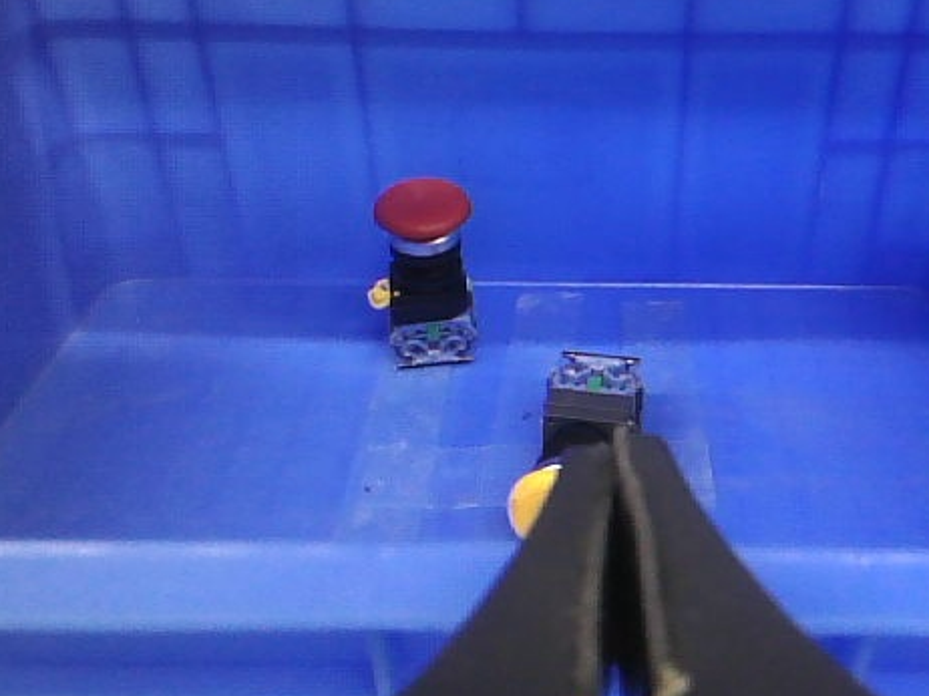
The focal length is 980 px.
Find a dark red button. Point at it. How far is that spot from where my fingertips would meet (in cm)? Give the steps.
Where the fingertips would meet: pixel (617, 514), depth ≈ 11.7 cm
Dark red button: pixel (423, 208), depth ≈ 36.5 cm
Forward = object depth - fingertip depth = 36.5 - 11.7 = 24.8 cm
Right of the fingertips ≈ -7.1 cm
Down from the fingertips ≈ -4.6 cm
Distance = √(forward² + right² + down²) = √(24.8² + (-7.1)² + (-4.6)²) = 26.2 cm
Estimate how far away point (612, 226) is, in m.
0.425
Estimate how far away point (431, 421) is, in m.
0.366
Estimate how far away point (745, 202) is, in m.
0.423
